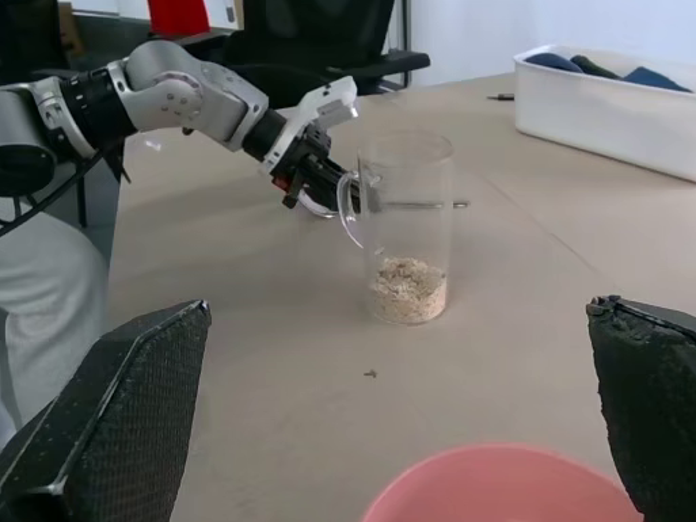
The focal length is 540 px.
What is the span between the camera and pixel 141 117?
16.30 inches

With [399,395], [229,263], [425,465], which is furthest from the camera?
[229,263]

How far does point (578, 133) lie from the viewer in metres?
0.60

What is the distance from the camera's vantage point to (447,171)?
33.8 cm

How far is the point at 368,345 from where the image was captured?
353 mm

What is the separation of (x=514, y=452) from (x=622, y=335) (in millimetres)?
162

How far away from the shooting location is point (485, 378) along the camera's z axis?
317mm

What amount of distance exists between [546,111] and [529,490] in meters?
0.49

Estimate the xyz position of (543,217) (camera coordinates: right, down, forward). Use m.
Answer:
(0.173, -0.038, 0.482)

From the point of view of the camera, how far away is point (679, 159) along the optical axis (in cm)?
52.9

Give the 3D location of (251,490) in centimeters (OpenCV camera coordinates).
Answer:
(-4.8, 11.4, 26.2)

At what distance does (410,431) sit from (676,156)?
42.4 cm

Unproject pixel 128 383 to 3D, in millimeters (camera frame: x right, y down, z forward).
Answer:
(-27, 15, 66)

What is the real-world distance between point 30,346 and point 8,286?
105mm

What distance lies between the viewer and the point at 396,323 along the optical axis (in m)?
0.37

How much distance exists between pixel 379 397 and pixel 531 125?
45.2cm

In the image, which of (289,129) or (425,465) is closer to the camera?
(425,465)

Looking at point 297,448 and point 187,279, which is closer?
point 297,448

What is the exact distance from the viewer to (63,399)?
0.06 m

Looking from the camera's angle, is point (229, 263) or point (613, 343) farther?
point (229, 263)

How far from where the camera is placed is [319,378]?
0.33 metres

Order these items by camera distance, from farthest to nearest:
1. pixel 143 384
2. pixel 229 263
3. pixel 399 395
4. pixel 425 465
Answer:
pixel 229 263 → pixel 399 395 → pixel 425 465 → pixel 143 384

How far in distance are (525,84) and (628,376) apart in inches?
23.87
